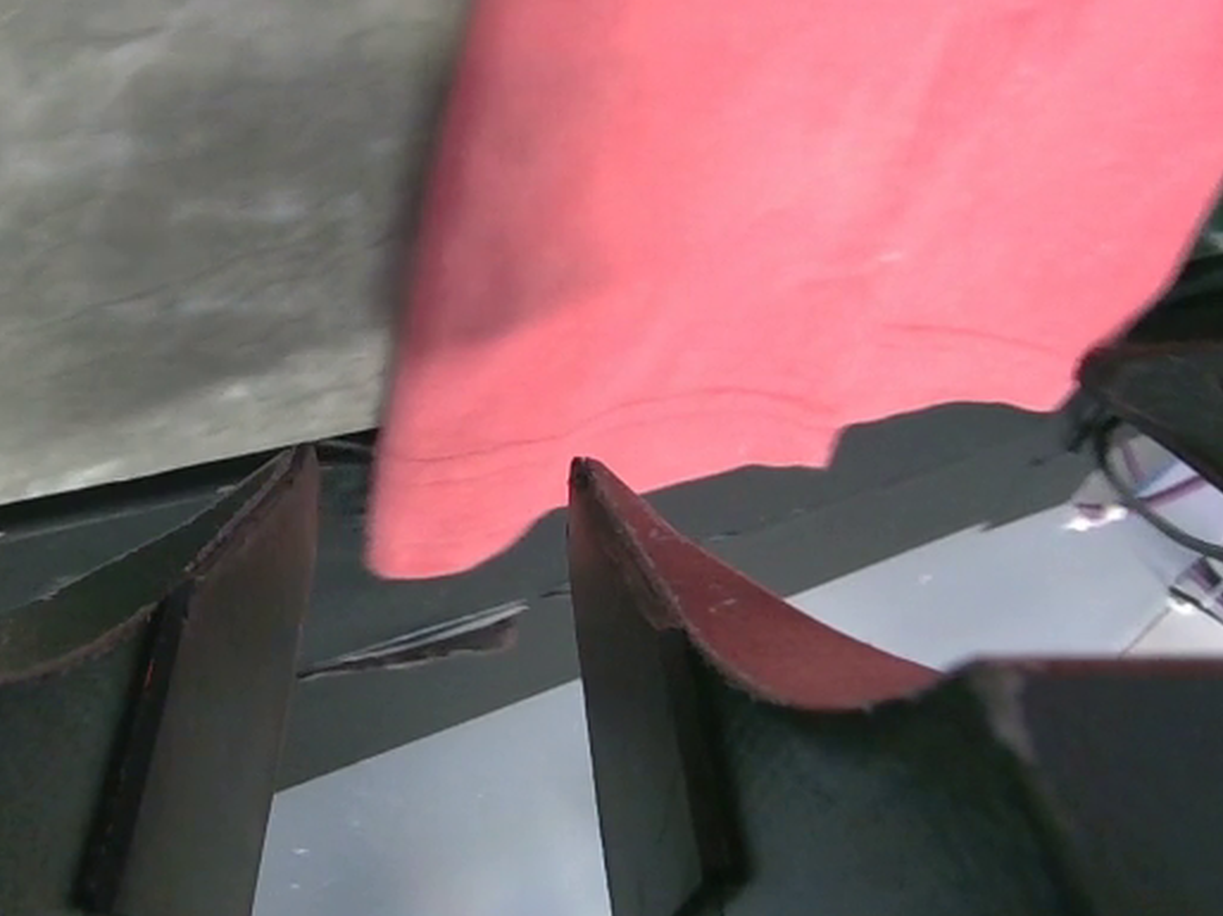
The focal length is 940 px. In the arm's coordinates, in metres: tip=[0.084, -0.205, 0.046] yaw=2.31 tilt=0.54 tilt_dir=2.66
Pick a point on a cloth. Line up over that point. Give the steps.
Cloth: at (843, 120)
Where the gripper would land: (347, 339)
Error right in the picture: about 0.115 m
Error up in the picture: about 0.021 m
Picture right, in the arm's axes = (cos(yaw), sin(yaw)) = (cos(2.31), sin(2.31)) = (-0.674, 0.739)
Picture up, in the arm's axes = (-sin(yaw), cos(yaw)) = (-0.739, -0.674)
Move = error right * picture right + error up * picture up = 0.115 * (-0.674, 0.739) + 0.021 * (-0.739, -0.674) = (-0.093, 0.071) m
Target = tip + move = (0.084, -0.205) + (-0.093, 0.071) = (-0.009, -0.134) m
Distance to move = sqrt((-0.093)^2 + 0.071^2) = 0.117 m
Lined up to begin with (within 0.02 m)? 0.117 >= 0.02, so no
